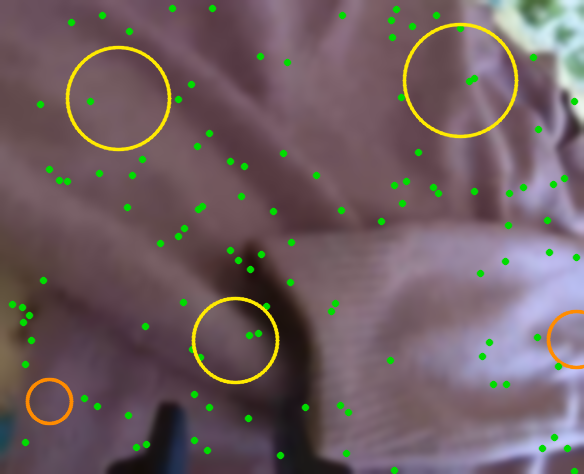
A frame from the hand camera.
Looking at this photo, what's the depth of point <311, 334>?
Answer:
Looks like 15.6 cm.
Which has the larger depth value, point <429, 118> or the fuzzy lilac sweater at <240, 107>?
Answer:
Point <429, 118> is the farther one.
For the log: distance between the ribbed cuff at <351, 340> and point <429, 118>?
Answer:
I'd say 13.0 cm.
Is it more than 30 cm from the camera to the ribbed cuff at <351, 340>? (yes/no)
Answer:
No
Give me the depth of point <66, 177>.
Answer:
The camera is 13.4 cm from point <66, 177>.
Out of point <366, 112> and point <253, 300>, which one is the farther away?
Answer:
point <366, 112>
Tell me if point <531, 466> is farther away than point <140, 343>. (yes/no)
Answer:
Yes
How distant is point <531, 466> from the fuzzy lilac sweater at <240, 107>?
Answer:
My estimate is 21.8 cm.
